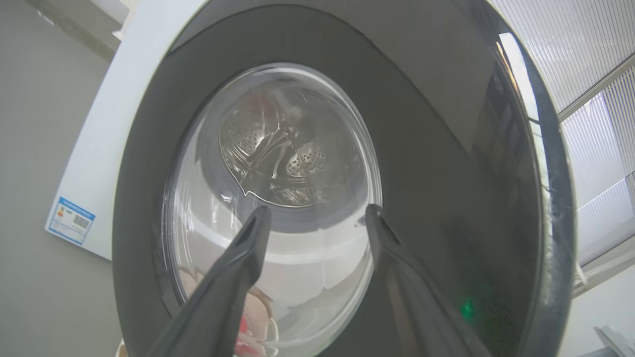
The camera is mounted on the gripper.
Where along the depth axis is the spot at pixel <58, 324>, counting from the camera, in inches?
Approximately 16.0 inches.
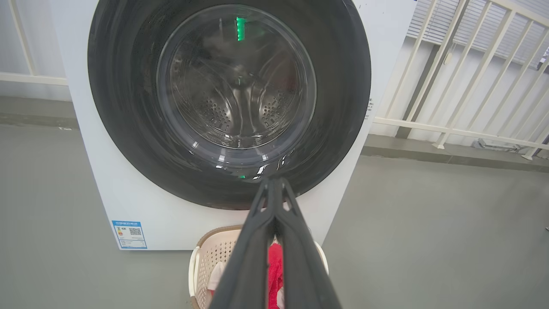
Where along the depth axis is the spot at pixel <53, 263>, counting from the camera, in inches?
Approximately 19.1 inches.
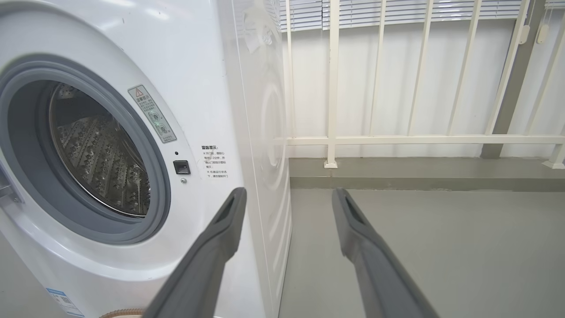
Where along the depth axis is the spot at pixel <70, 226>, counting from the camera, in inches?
Approximately 16.9 inches.
